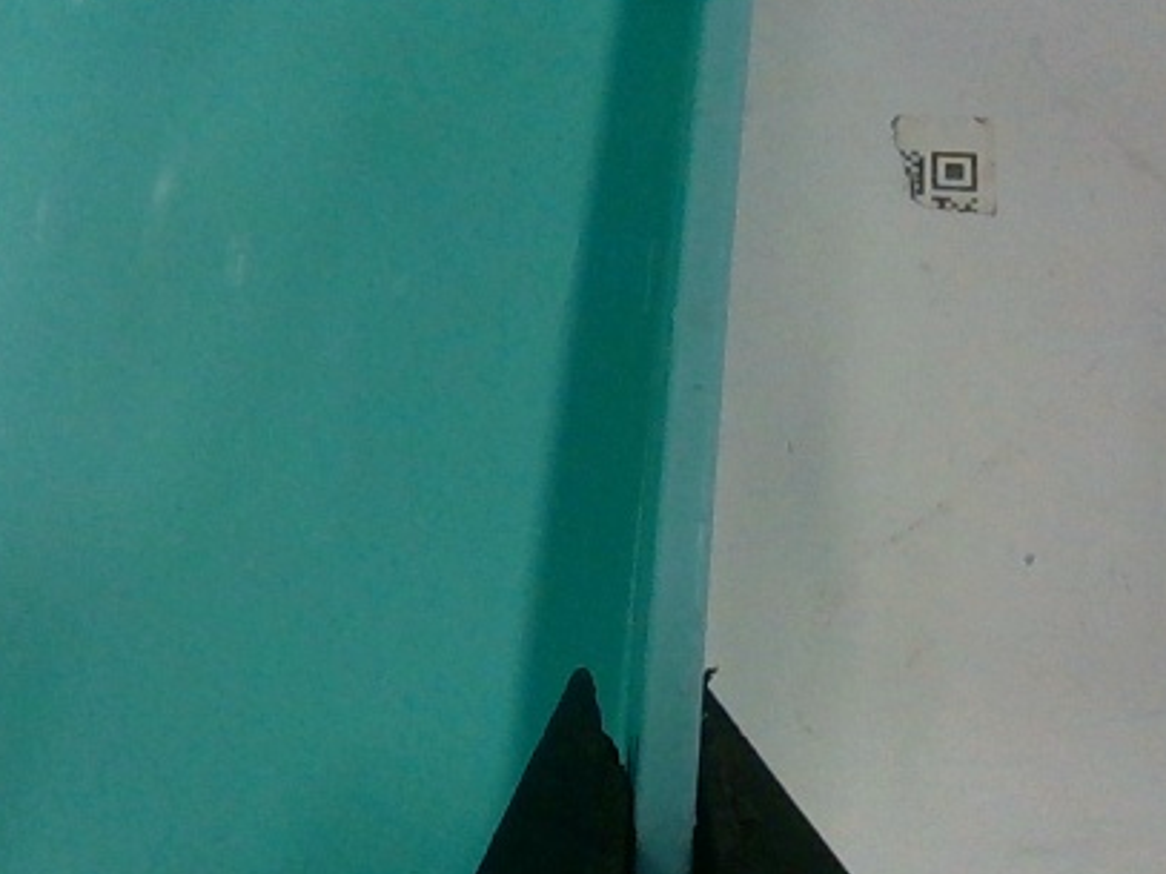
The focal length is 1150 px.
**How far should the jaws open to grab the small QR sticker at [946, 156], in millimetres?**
roughly 16 mm

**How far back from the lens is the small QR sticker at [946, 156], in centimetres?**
Looks like 20.8 cm.

